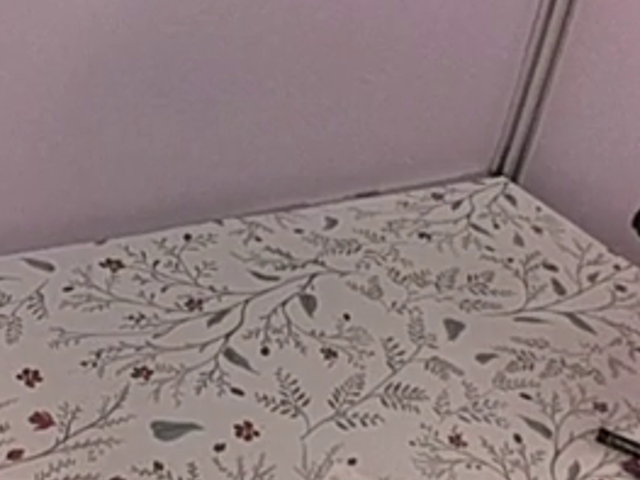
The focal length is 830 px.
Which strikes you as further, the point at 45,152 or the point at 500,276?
the point at 500,276

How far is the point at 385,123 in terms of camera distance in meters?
0.827

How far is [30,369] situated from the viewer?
1.678 ft

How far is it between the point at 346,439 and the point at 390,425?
0.119 ft

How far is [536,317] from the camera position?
0.695 m

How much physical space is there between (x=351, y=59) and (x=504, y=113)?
271mm

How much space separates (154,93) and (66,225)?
0.421 feet

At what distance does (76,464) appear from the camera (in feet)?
1.489

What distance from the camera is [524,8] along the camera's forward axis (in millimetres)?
872

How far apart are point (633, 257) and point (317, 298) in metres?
0.419

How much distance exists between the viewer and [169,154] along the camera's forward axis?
68.0 cm

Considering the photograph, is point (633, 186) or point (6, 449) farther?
point (633, 186)

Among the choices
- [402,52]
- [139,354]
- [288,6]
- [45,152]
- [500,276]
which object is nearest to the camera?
[139,354]

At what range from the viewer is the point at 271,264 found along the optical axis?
67.8 centimetres

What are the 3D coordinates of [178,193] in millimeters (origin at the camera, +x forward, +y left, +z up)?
(708, 122, 40)

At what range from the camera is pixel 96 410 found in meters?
0.495

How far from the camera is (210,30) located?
641 millimetres

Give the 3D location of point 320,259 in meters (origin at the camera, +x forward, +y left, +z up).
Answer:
(0.704, 0.000, -0.016)

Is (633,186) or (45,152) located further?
(633,186)

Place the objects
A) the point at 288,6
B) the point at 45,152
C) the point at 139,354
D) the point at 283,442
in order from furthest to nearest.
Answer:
the point at 288,6
the point at 45,152
the point at 139,354
the point at 283,442

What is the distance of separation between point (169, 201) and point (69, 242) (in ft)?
0.311

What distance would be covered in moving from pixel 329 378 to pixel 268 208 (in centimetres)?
25.7

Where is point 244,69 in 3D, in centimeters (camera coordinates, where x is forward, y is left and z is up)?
(68.2, 6.3, 14.2)
